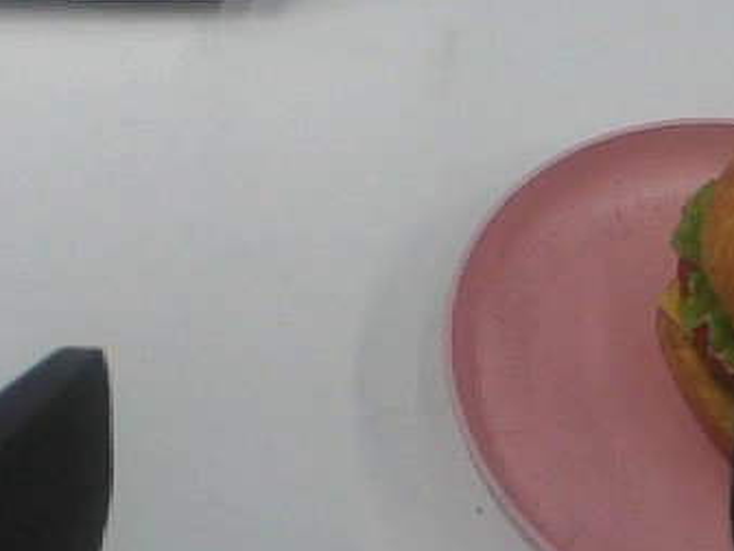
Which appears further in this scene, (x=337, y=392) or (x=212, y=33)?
(x=212, y=33)

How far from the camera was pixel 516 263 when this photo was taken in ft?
1.36

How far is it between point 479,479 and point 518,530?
2.3cm

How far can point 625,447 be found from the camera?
0.37 meters

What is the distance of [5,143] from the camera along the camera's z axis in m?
0.52

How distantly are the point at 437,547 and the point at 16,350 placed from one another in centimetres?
18.8

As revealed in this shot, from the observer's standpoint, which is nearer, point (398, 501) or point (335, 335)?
point (398, 501)

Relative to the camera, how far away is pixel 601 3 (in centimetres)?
50.5

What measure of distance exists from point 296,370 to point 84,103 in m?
0.19

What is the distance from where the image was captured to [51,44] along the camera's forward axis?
1.814 ft

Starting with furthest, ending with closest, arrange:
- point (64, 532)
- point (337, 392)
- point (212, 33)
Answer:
1. point (212, 33)
2. point (337, 392)
3. point (64, 532)

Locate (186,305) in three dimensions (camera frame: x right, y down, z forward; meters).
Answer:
(-0.071, 0.011, 0.445)

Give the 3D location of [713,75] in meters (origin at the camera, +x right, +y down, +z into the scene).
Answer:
(0.152, -0.087, 0.466)

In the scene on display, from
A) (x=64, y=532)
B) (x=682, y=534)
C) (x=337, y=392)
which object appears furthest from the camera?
(x=337, y=392)

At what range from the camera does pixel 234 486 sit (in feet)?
1.30

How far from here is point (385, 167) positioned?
46.7 cm

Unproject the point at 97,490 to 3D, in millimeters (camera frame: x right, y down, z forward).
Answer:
(-26, 21, 112)

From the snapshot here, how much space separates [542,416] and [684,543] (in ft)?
0.20

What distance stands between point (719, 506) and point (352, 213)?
7.29 inches

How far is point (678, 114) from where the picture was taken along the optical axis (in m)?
0.46

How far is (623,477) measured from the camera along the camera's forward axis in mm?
366

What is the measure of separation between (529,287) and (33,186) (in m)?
0.23
